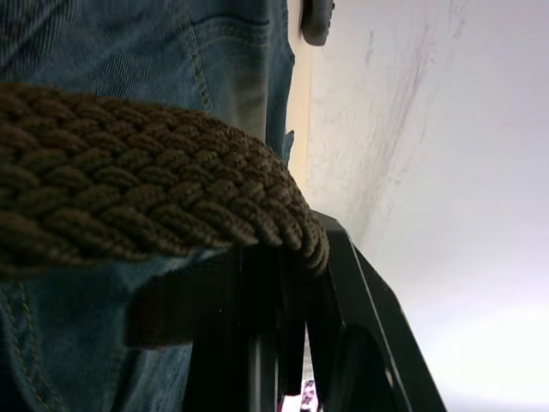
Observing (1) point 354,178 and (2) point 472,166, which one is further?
(1) point 354,178

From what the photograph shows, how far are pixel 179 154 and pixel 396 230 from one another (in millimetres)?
939

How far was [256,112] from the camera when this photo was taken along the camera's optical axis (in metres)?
0.273

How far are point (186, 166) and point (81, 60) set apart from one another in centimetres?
8.6

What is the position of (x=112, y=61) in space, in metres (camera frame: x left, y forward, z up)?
(0.064, 0.132, 0.057)

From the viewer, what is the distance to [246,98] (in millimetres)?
256

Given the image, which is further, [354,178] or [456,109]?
[354,178]

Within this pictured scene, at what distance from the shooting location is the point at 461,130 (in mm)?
637

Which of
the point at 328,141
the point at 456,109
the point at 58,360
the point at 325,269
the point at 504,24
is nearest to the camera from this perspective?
the point at 325,269

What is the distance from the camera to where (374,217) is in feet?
3.010

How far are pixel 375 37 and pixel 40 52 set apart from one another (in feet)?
1.924

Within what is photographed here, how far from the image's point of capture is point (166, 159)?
0.202 feet

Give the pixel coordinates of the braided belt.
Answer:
(146, 192)

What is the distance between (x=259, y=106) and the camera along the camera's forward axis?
273 millimetres

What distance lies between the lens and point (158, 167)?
61 millimetres

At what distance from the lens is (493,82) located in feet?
1.810

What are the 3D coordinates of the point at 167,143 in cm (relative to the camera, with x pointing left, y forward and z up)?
(2.0, 6.3, 1.2)

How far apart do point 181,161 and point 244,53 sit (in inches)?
7.59
